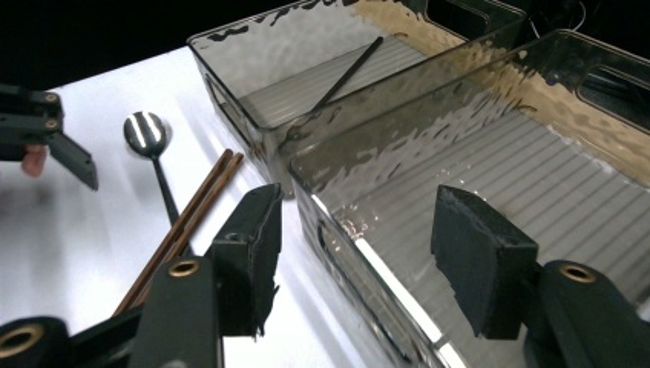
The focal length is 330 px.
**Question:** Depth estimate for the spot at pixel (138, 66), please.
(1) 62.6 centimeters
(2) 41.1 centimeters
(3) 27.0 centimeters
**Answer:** 2

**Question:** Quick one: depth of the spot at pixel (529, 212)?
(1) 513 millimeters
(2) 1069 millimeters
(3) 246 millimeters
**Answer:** 3

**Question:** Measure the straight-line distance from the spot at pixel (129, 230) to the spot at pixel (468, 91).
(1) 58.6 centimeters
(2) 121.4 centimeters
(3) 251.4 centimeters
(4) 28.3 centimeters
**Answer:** 4

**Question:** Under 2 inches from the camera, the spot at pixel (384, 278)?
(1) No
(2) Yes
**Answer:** 1

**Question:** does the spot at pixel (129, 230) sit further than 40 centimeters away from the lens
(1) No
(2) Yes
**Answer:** 1

